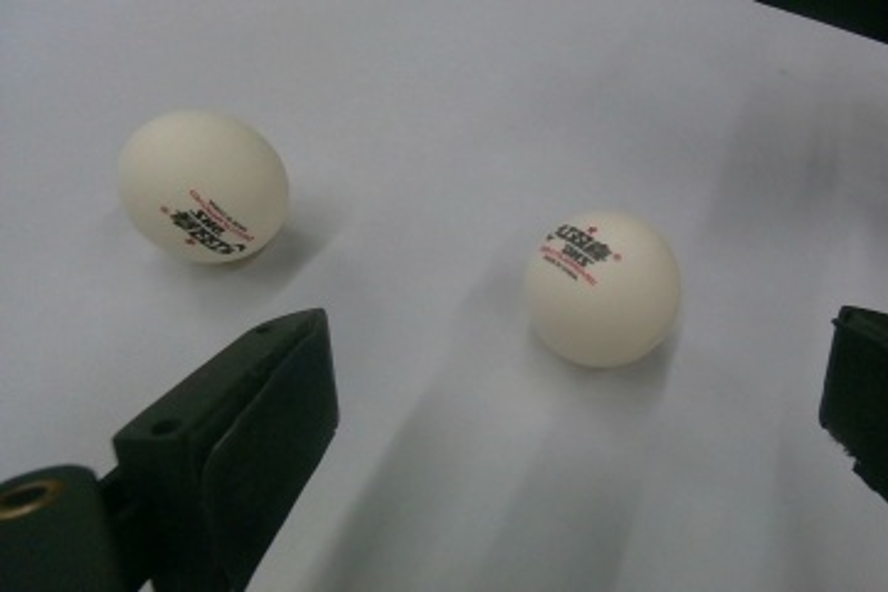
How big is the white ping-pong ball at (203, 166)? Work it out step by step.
Actual size ≈ 3.8 cm
Edges: (203, 112), (203, 262)
Apparent size = 262 − 112 = 150 px
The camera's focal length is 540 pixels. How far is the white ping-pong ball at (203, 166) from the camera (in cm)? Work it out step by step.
Distance from the camera = focal length × actual size / apparent size = 540 × 3.8 / 150 = 13.7 cm
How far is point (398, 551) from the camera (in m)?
0.113
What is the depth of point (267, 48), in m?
0.229
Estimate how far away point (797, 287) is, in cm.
18.0
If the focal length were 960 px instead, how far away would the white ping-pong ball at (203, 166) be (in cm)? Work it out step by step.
Distance from the camera = focal length × actual size / apparent size = 960 × 3.8 / 150 = 24.3 cm
